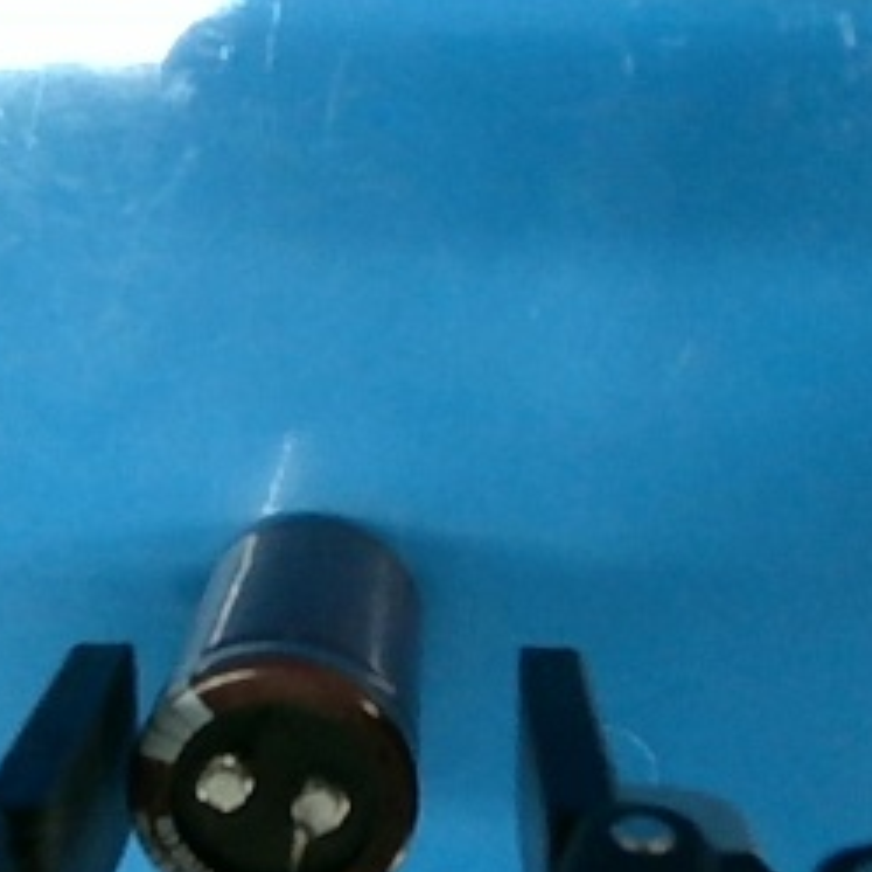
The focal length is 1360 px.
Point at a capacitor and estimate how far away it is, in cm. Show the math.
Pixel: (274, 765)
Edges: (148, 721), (414, 721)
Size in pixels = 414 − 148 = 266 px
Real size ≈ 2.7 cm
Depth = focal length × real size / size in pixels = 1360 × 2.7 / 266 = 13.8 cm
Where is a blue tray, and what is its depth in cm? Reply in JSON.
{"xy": [866, 225], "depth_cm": 17.7}
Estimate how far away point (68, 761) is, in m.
0.13
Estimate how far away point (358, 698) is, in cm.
13.7
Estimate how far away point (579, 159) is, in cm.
17.6
